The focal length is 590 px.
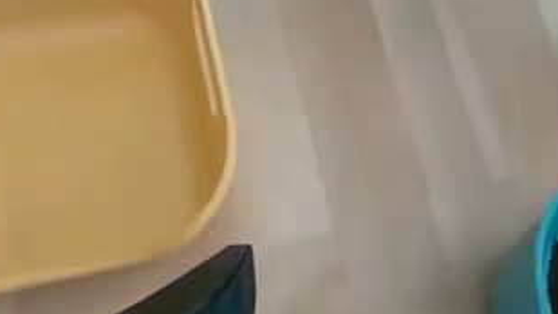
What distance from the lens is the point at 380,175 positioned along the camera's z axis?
0.279 m

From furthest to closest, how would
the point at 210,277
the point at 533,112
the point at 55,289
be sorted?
1. the point at 533,112
2. the point at 55,289
3. the point at 210,277

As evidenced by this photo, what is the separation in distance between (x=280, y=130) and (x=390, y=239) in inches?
2.92

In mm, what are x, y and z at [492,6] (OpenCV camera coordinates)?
(118, -83, 312)

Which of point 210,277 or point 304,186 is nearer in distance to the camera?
point 210,277

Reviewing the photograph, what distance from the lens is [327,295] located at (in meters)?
0.260

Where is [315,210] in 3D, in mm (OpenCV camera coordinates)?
(18, 25, 273)

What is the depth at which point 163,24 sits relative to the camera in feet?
0.956

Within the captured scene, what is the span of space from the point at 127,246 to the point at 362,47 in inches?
5.90

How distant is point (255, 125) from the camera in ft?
0.939

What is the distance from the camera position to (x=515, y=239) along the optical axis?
0.269 meters

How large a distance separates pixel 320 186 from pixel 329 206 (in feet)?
0.034

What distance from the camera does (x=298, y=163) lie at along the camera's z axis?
0.919ft

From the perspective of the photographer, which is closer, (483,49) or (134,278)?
(134,278)

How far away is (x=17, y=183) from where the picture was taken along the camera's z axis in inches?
10.75

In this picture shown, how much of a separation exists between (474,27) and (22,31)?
22.5 centimetres

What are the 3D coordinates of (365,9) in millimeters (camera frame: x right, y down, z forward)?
(47, -78, 309)

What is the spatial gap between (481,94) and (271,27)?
11.3 cm

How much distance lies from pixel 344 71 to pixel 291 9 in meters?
0.044

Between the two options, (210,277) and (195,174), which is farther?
(195,174)

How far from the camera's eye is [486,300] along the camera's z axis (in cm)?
25.9

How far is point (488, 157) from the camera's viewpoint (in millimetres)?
282

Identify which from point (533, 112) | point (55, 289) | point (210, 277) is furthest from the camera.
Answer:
point (533, 112)
